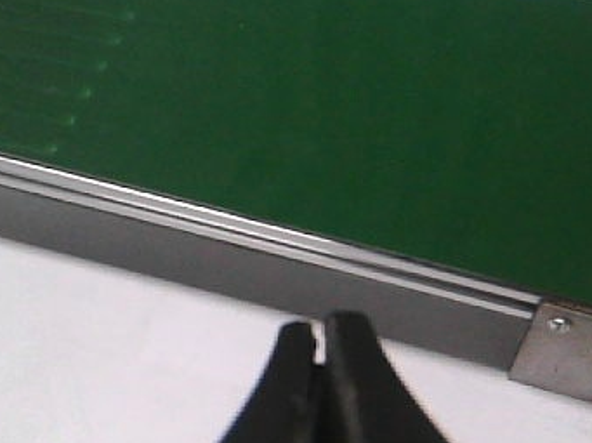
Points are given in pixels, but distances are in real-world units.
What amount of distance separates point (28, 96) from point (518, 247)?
194 mm

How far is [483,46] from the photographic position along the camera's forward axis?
1.107 feet

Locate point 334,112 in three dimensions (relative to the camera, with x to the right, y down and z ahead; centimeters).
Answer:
(1.5, -4.2, 32.3)

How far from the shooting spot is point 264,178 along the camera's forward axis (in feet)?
1.02

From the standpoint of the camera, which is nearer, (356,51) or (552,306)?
(552,306)

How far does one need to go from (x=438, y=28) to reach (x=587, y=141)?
3.01 inches

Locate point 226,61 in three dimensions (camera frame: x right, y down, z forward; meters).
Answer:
(-0.028, -0.064, 0.338)

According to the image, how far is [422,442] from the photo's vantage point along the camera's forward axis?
8.3 cm

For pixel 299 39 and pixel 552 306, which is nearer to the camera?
pixel 552 306

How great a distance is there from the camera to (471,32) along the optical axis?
1.119 ft

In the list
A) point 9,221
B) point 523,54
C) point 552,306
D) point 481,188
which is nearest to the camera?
point 552,306

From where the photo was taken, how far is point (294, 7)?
1.152 feet

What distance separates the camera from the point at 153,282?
1.210 feet

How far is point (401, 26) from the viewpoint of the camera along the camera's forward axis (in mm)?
344

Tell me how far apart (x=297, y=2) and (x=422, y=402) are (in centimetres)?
17.0

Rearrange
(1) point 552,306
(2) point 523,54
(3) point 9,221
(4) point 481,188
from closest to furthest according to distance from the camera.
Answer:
(1) point 552,306
(4) point 481,188
(2) point 523,54
(3) point 9,221

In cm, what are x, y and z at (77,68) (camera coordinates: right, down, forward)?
(-8.7, -6.1, 33.9)

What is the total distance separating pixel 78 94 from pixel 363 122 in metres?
0.11

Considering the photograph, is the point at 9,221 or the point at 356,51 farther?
the point at 9,221

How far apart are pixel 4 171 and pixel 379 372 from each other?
262 millimetres

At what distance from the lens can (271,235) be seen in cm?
30.5

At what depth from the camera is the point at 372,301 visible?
323 mm

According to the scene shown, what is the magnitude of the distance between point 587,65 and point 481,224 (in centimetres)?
8.8
